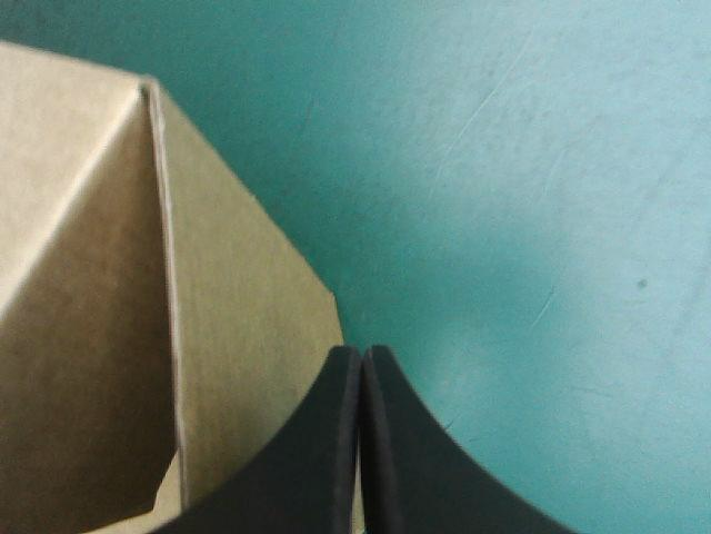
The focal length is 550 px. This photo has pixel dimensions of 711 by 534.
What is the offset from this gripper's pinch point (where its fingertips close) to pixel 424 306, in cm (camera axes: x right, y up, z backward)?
(3.4, 0.0, -14.9)

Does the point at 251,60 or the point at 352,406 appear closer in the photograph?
the point at 352,406

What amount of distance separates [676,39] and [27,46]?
347 millimetres

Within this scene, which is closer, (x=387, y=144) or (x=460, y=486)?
(x=460, y=486)

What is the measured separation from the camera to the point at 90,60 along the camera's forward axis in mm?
319

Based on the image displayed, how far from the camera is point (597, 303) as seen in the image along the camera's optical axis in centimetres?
25.0

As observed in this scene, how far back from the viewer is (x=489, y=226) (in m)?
0.262

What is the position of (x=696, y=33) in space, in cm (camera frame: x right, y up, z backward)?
(14.6, 8.8, -23.6)

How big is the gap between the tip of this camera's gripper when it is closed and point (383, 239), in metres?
0.158

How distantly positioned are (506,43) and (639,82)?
60mm

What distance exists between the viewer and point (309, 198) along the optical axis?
0.939 feet

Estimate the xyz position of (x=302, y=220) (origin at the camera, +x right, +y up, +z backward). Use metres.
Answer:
(-0.027, 0.011, -0.288)

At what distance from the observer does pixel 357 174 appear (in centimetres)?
27.9

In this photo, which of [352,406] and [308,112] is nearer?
[352,406]

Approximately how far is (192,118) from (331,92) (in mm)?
80

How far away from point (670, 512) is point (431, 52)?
236 mm

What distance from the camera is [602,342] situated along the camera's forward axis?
9.86 inches

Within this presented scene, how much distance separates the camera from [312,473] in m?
0.072

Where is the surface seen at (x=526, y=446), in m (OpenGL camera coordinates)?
(0.081, -0.097, -0.261)

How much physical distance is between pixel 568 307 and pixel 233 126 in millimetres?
192

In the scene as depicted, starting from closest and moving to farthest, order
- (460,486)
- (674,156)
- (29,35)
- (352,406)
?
(460,486)
(352,406)
(674,156)
(29,35)

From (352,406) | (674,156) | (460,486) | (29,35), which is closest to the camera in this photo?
(460,486)

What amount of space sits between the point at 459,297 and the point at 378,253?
46 mm

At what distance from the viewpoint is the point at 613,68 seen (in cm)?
24.5

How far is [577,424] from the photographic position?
255 millimetres

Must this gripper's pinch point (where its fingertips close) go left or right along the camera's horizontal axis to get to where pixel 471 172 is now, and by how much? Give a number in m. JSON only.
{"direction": "right", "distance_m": 0.055}

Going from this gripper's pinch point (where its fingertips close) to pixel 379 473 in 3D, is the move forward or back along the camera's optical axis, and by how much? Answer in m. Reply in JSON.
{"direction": "back", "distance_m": 0.045}
